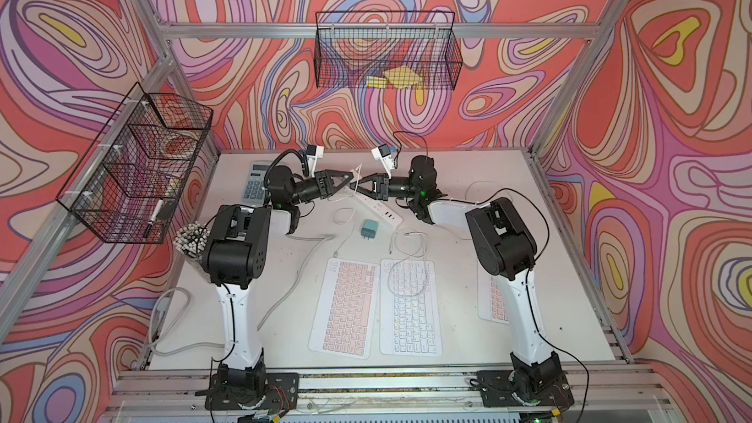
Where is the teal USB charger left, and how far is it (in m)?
(369, 228), 0.999 m
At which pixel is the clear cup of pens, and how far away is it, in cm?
(191, 240), 78.6 cm
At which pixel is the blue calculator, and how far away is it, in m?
(257, 171), 1.144 m
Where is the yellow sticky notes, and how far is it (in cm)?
(400, 77), 93.3 cm
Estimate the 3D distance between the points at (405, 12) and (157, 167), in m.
0.81
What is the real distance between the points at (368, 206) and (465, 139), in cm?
47.6
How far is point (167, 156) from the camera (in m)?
0.83
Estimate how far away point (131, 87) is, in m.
0.78
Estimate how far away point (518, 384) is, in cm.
67.9
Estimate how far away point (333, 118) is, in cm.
116.7
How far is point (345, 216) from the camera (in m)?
1.05
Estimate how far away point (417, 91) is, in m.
1.10
